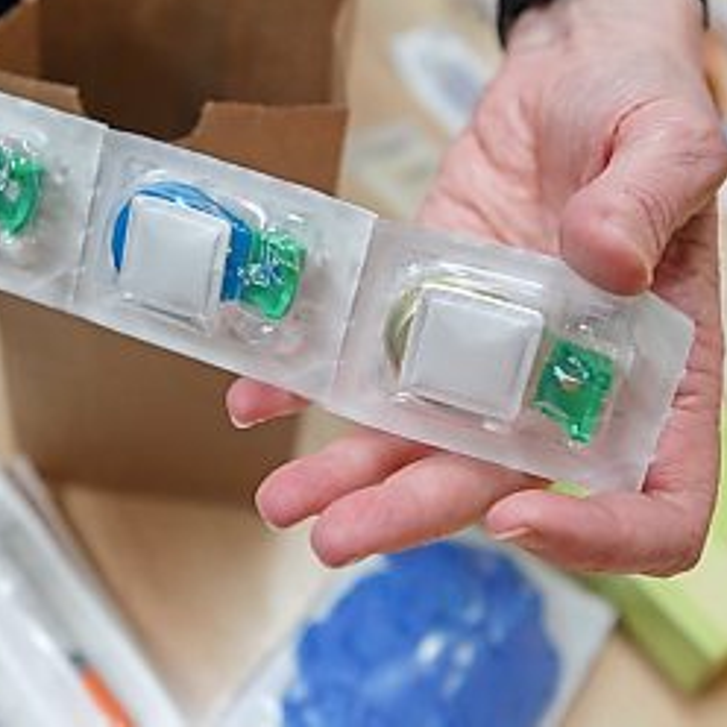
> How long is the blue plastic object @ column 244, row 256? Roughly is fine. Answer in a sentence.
It measures roughly 5 cm.
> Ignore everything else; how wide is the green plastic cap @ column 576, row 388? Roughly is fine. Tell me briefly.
The green plastic cap @ column 576, row 388: about 2 cm.
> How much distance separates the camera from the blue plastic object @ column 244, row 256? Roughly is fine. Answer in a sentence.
The depth is 53 cm.
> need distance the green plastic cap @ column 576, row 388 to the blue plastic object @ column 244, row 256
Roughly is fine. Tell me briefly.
Estimated: 9 cm.
